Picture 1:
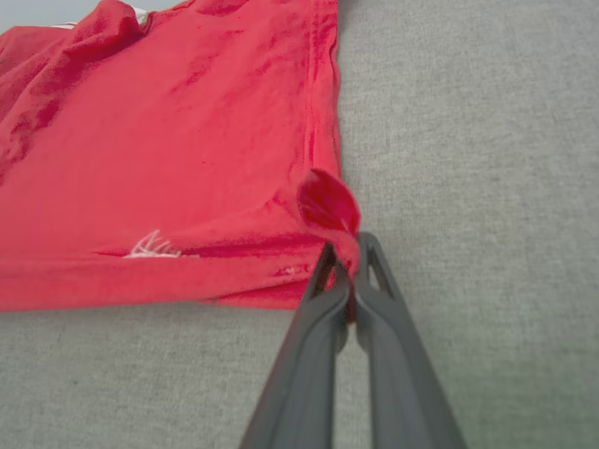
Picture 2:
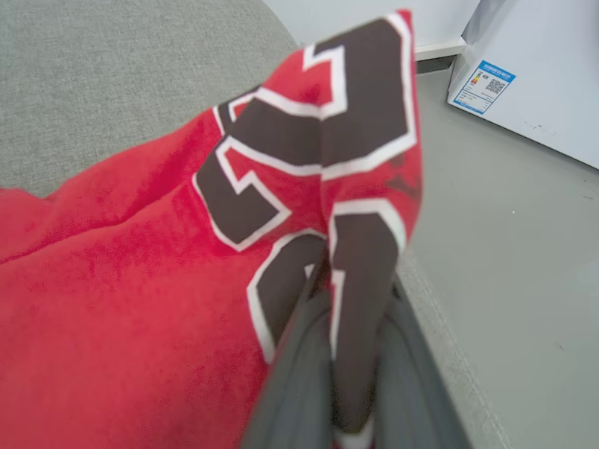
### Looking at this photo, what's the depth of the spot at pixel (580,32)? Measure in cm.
about 52.5 centimeters

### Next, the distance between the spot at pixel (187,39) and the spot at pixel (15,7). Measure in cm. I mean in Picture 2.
about 10.2 centimeters

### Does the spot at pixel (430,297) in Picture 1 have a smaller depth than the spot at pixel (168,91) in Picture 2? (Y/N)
Y

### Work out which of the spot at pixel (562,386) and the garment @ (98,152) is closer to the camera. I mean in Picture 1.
the spot at pixel (562,386)

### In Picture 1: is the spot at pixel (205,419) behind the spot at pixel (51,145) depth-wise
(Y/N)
N

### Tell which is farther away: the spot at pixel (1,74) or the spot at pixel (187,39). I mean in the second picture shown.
the spot at pixel (187,39)

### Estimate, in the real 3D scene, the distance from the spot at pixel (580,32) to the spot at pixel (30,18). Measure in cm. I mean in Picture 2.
about 71.0 centimeters

